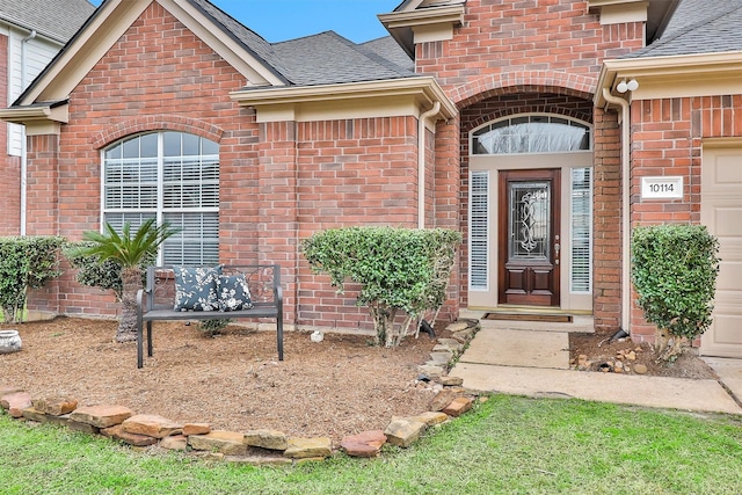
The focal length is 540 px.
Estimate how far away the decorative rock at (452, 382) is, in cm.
460.2
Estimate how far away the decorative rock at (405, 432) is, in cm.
344.0
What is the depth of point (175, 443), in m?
3.396
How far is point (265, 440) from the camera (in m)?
3.251
